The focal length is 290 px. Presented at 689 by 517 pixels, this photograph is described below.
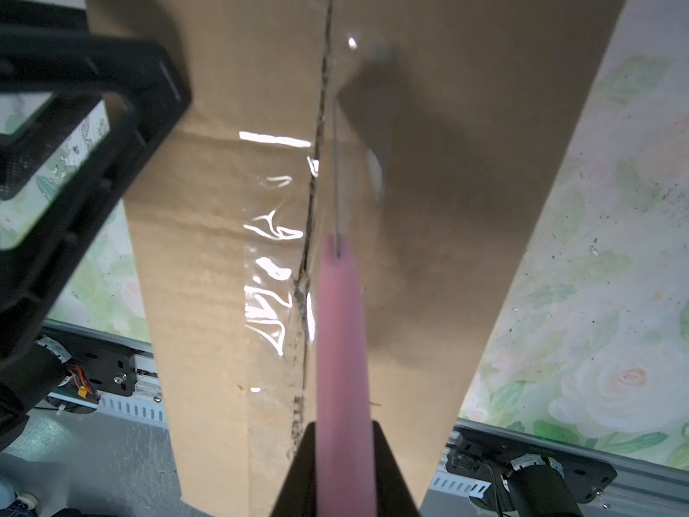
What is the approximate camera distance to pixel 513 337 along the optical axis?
0.990 feet

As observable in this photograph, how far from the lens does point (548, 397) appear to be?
0.329 meters

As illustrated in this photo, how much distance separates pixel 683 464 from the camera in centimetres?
35.7

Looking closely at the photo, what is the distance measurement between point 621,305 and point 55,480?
81.7cm

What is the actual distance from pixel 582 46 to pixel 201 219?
0.361 ft

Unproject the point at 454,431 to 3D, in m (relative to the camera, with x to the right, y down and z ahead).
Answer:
(0.137, 0.202, 0.357)

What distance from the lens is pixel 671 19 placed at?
20.3 cm

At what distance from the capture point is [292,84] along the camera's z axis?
74 mm

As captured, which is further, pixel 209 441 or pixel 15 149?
pixel 209 441

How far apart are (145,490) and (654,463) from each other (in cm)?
72.1

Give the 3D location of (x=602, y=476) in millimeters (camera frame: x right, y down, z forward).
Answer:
(320, 253, 355)

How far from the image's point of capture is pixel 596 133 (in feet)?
0.753

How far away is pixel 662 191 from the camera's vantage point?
0.242m

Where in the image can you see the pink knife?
[341, 335]

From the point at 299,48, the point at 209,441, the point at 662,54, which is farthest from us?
the point at 662,54

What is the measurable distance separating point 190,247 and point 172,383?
66 mm

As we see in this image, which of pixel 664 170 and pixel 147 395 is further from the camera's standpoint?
pixel 147 395

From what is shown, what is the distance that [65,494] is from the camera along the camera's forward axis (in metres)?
0.467
